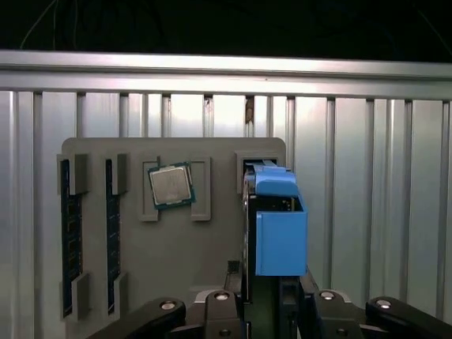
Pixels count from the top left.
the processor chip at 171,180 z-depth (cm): 27.7
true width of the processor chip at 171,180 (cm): 3.6
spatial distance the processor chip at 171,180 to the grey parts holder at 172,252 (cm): 7.0
